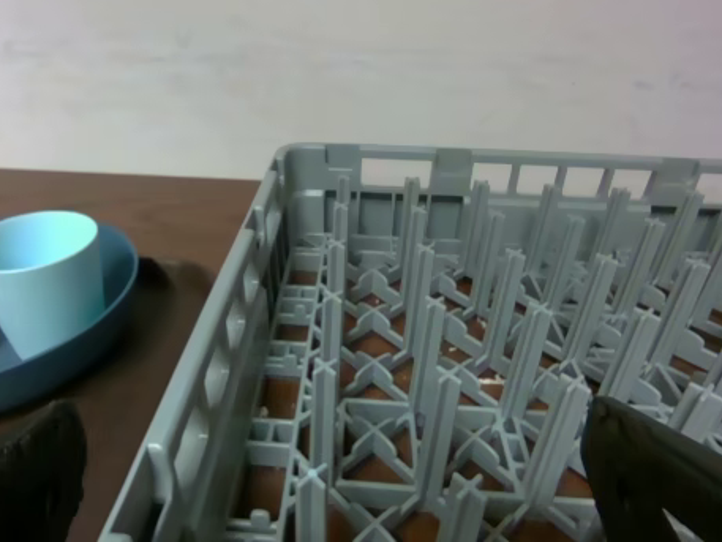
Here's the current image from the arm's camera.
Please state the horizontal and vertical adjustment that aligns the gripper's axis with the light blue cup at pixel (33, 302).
Left by 0.166 m / down by 0.075 m.
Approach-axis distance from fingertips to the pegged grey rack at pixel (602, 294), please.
0.215 m.
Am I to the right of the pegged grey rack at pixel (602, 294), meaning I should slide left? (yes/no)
No.
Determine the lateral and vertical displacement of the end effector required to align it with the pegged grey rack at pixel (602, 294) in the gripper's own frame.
Right by 0.177 m / down by 0.087 m.
